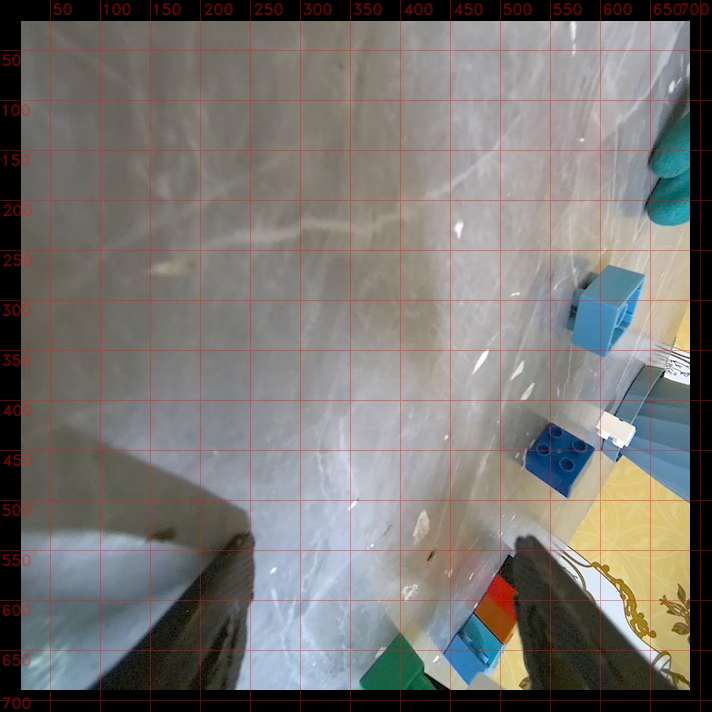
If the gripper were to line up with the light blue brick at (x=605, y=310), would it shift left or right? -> right
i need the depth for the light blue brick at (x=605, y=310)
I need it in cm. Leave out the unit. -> 18.7
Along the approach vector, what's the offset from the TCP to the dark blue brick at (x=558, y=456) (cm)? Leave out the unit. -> 13.1
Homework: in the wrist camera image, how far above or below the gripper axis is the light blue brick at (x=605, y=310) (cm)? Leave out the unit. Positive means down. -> -1.8
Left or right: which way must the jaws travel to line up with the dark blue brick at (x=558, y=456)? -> right
